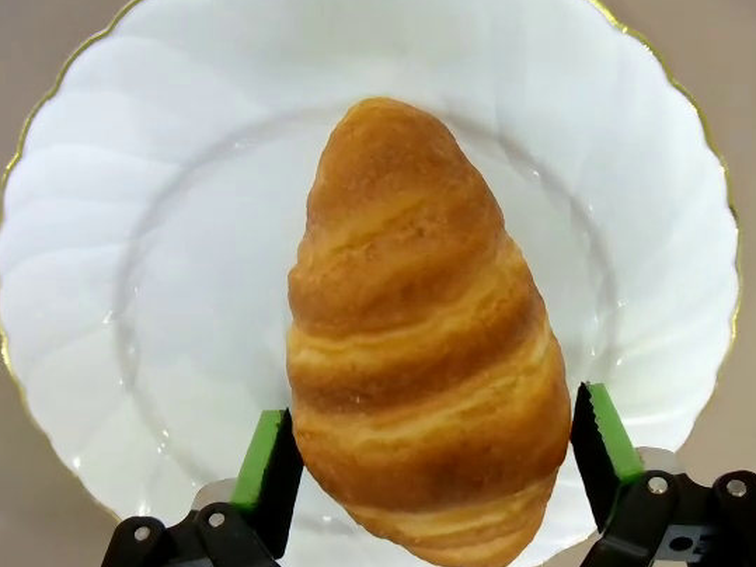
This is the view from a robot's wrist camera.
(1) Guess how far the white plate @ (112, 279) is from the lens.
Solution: approx. 5 in
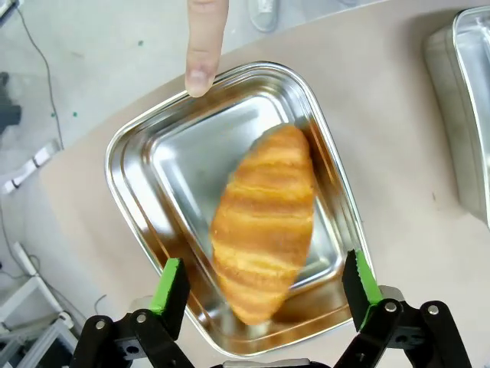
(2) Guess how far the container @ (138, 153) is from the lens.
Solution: approx. 7 in
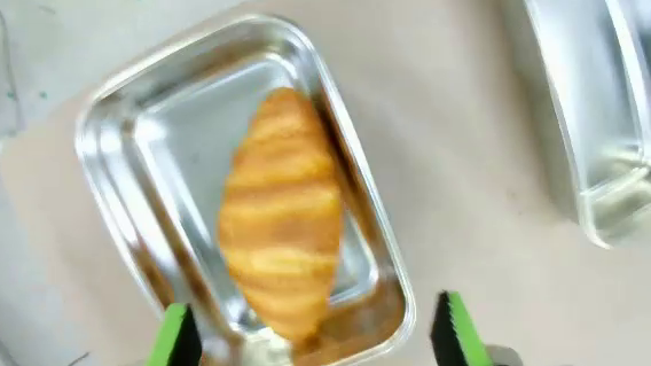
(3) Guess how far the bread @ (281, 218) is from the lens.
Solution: approx. 8 in
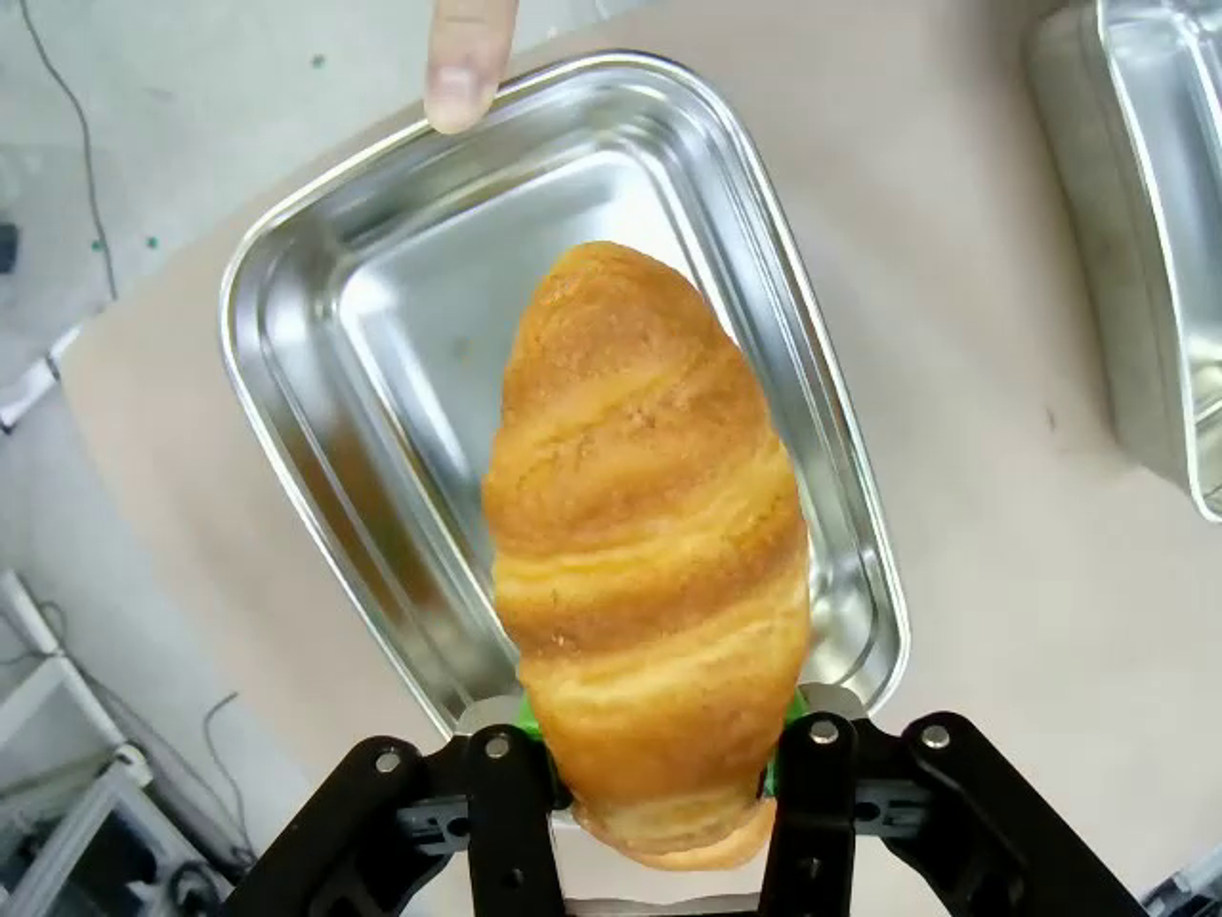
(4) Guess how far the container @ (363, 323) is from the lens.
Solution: approx. 8 in
